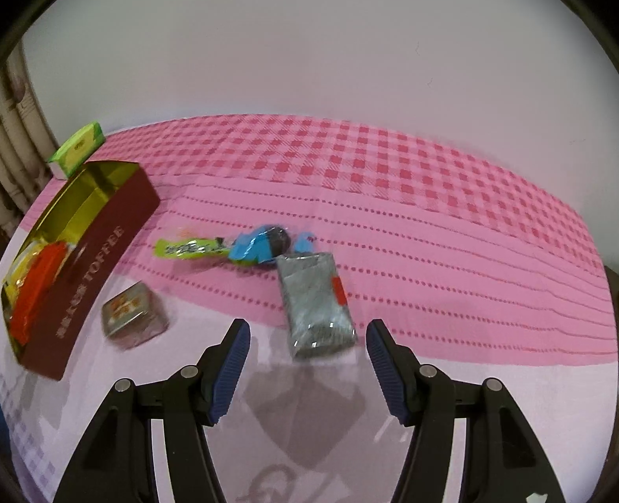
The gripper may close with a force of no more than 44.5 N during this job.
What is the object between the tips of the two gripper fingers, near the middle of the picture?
A silvery foil-wrapped pack

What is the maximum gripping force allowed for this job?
The maximum gripping force allowed is 44.5 N.

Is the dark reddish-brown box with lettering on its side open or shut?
Open

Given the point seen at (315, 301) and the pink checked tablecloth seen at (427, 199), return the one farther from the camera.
The pink checked tablecloth

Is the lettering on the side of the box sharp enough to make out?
Yes, mostly readable

